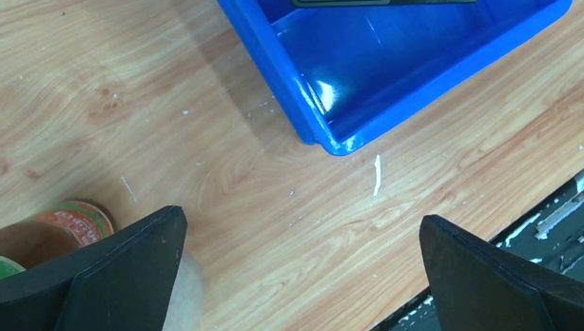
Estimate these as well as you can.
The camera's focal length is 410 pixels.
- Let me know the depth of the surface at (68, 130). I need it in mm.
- 299 millimetres
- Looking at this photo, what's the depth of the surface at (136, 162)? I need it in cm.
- 31 centimetres
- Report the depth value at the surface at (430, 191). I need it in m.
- 0.35 metres
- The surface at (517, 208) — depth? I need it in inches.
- 14 inches
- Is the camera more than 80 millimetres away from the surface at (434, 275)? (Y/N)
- Y
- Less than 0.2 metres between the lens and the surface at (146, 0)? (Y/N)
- N
